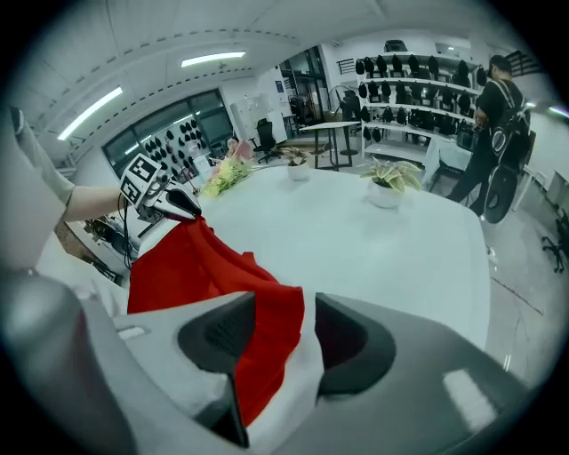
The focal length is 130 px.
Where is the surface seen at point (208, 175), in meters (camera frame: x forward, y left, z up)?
(3.135, 1.982, 1.383)

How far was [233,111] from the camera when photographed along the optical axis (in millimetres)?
2925

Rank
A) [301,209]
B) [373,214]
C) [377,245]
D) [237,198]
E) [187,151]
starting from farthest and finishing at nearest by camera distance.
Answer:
1. [187,151]
2. [237,198]
3. [301,209]
4. [373,214]
5. [377,245]

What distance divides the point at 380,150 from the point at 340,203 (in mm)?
2816

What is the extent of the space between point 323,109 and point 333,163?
17.761ft

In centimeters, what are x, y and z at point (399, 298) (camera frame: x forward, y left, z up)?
(10.9, -12.5, -7.6)

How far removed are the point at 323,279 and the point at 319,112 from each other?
7587mm

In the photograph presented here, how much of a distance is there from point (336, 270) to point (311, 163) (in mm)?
2786

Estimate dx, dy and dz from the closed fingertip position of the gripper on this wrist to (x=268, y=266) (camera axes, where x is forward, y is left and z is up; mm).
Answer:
(81, 15, -1)

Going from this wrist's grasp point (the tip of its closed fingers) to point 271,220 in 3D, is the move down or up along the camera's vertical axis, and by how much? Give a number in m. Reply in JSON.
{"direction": "up", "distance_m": 0.067}

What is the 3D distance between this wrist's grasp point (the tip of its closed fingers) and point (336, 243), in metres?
0.12

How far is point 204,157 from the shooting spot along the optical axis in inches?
113.78

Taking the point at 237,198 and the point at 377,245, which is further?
the point at 237,198

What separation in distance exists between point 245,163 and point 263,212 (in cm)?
28.0

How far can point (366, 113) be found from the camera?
5.333 feet

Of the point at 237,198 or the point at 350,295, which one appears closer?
the point at 350,295

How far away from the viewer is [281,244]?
21.1 centimetres

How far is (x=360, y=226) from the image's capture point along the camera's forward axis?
0.634ft

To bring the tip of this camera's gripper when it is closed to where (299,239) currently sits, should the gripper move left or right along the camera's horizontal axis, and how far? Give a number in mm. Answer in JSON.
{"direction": "right", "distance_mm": 31}

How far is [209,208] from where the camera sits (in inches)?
15.26

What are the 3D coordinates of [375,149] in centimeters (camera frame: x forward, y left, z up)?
(205.5, -173.7, 149.1)

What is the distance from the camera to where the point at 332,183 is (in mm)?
300

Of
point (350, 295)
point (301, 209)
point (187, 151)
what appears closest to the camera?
point (350, 295)

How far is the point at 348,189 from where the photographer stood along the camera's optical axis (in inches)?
10.50

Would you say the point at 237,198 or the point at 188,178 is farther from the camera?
the point at 188,178

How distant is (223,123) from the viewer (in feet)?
10.62

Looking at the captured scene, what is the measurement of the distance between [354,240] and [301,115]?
580.0 cm
